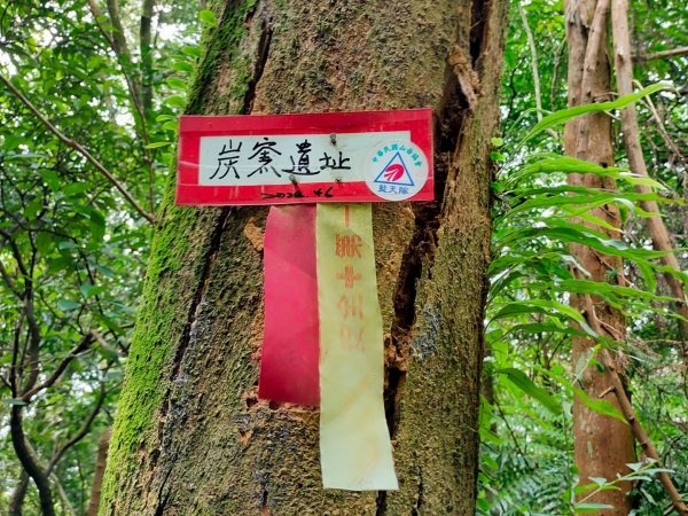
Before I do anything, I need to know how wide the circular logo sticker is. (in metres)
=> 0.052 meters.
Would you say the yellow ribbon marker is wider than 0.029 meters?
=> Yes.
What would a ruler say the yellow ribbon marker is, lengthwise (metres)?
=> 0.217 meters.
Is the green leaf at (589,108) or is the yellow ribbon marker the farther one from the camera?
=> The green leaf.
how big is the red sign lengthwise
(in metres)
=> 0.204 meters.
